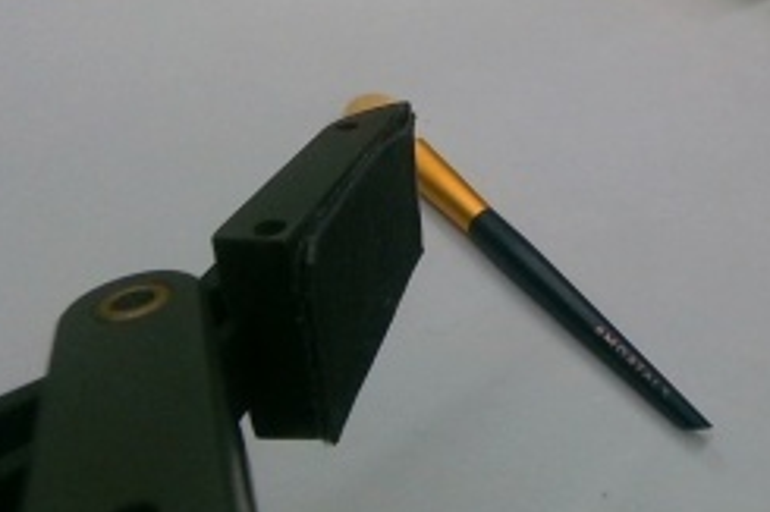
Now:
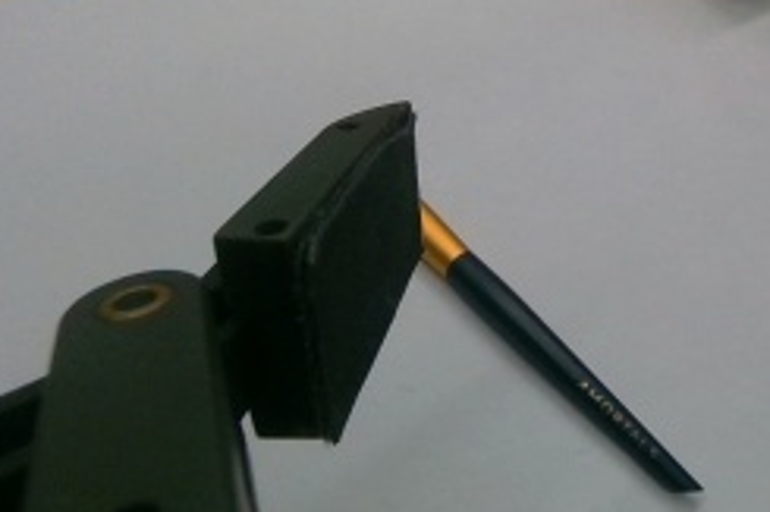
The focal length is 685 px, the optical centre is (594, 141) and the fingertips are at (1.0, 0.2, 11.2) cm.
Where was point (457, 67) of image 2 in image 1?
[472, 44]
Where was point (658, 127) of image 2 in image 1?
[669, 101]
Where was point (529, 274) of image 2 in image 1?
[546, 232]
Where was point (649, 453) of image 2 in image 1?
[660, 393]
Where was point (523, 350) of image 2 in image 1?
[542, 299]
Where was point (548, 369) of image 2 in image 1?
[566, 316]
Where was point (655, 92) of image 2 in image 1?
[666, 69]
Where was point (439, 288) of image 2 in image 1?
[461, 242]
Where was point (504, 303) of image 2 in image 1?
[523, 256]
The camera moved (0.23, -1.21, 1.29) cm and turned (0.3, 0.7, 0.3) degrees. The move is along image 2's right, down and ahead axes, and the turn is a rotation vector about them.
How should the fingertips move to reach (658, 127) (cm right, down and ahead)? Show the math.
In image 1: (669, 101)
Lens distortion: small
With the camera's turn undone = (669, 101) rotated by (-0.3, -0.7, -0.3) degrees = (660, 104)
Parallax in y = 104 - 127 = -23 px
Pixels from centre = 104 - 141 = -37 px
Depth = (focal length · move down - pixels from centre · move ahead) / parallax = (685 · (-1.21) - (-37) · 1.29) / (-23) = (-828.85 - (-47.73)) / (-23) = -781.12 / (-23) = 34.0 cm
Right of the camera = (x - centre x) · depth / focal length = (658 - 594) · 34.0 / 685 = 3.2 cm
Down from the camera = (y - centre y) · depth / focal length = (127 - 141) · 34.0 / 685 = -0.7 cm
From the fingertips = (right, down, depth) - fingertips = (3.2, -0.7, 34.0) - (1.0, 0.2, 11.2) = (2.2, -0.9, 22.8) cm
Between the fingers? no
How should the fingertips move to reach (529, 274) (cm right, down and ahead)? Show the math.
In image 1: (546, 232)
Lens distortion: small
With the camera's turn undone = (546, 232) rotated by (-0.3, -0.7, -0.3) degrees = (538, 236)
Parallax in y = 236 - 274 = -38 px
Pixels from centre = 236 - 141 = 95 px
Depth = (focal length · move down - pixels from centre · move ahead) / parallax = (685 · (-1.21) - 95 · 1.29) / (-38) = (-828.85 - 122.55) / (-38) = -951.4 / (-38) = 25.0 cm
Right of the camera = (x - centre x) · depth / focal length = (529 - 594) · 25.0 / 685 = -2.4 cm
Down from the camera = (y - centre y) · depth / focal length = (274 - 141) · 25.0 / 685 = 4.9 cm
From the fingertips = (right, down, depth) - fingertips = (-2.4, 4.9, 25.0) - (1.0, 0.2, 11.2) = (-3.4, 4.7, 13.8) cm
Between the fingers? no
